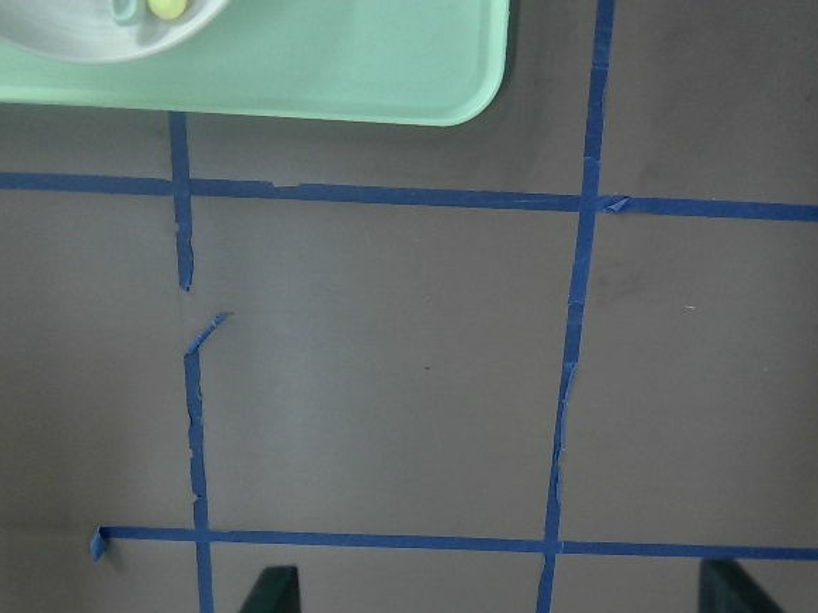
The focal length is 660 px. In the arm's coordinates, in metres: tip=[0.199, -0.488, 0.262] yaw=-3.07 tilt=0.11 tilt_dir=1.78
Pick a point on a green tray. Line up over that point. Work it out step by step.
Green tray: pixel (407, 62)
Where the gripper would land: (461, 341)
Gap right in the image: about -0.027 m
Gap up in the image: about 0.166 m
Image right, in the arm's axes = (cos(yaw), sin(yaw)) = (cos(-3.07), sin(-3.07)) = (-0.997, -0.072)
Image up, in the arm's axes = (-sin(yaw), cos(yaw)) = (0.072, -0.997)
Move = gap right * image right + gap up * image up = -0.027 * (-0.997, -0.072) + 0.166 * (0.072, -0.997) = (0.039, -0.164) m
Target = tip + move = (0.199, -0.488) + (0.039, -0.164) = (0.238, -0.652) m
Distance to move = sqrt(0.039^2 + (-0.164)^2) = 0.169 m
Lined up before the move (within 0.02 m)? 0.169 >= 0.02, so no
